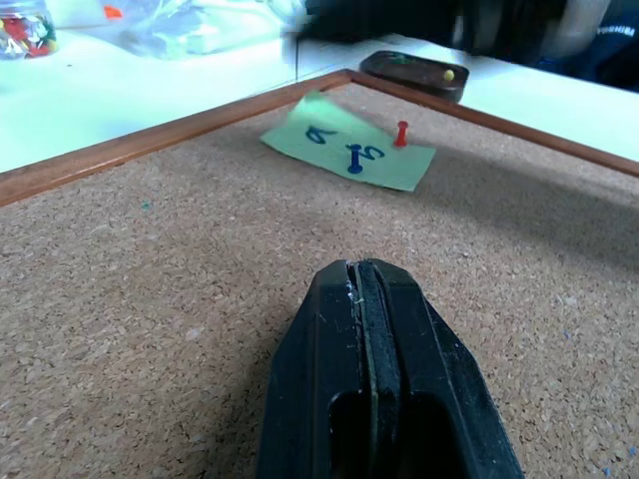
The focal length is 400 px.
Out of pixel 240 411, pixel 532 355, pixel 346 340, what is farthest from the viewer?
pixel 532 355

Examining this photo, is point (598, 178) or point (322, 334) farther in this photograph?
point (598, 178)

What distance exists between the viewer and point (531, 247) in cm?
15.6

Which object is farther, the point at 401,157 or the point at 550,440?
the point at 401,157

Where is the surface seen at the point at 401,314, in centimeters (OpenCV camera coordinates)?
(1.5, 1.3, 7.0)

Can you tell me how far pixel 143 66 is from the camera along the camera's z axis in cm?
30.4

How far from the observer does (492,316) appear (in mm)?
125

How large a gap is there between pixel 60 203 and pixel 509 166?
0.21m

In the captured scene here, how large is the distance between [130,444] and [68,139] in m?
0.18

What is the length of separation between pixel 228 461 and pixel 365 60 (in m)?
0.35

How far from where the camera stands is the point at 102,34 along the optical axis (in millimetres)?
358

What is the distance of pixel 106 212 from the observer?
0.14 meters

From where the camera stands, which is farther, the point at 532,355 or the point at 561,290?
the point at 561,290

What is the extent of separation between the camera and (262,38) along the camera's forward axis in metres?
0.39

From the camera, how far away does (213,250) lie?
0.14m

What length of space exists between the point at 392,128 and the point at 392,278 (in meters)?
0.18

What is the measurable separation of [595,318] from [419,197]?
81mm

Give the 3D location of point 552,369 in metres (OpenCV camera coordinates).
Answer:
(0.067, 0.037, 0.111)

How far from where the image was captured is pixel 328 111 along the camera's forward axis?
23.1cm

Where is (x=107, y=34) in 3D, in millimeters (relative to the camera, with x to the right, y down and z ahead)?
(-195, -192, 356)

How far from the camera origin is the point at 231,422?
9.1 cm

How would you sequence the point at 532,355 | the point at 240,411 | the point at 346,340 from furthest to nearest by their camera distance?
the point at 532,355 → the point at 240,411 → the point at 346,340

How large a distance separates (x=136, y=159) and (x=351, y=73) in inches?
7.73
